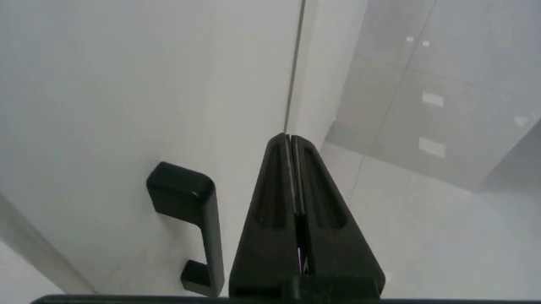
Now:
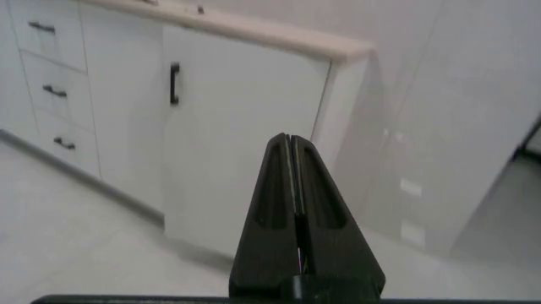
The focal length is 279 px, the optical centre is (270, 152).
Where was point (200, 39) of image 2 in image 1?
out of view
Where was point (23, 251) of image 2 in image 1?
out of view
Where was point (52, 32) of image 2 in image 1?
out of view
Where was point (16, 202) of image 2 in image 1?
out of view
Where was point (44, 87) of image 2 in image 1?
out of view
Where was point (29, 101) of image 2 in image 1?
out of view
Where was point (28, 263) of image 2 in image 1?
out of view
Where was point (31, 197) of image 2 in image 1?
out of view
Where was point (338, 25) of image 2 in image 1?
out of view
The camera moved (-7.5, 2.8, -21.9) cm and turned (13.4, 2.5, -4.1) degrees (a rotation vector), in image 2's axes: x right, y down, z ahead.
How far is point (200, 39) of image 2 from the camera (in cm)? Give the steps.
Match in image 1: out of view, so can't triangulate
Estimated depth ≈ 71.0 cm
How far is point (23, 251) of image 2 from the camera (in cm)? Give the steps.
Match in image 1: out of view, so can't triangulate
Estimated depth ≈ 91.8 cm
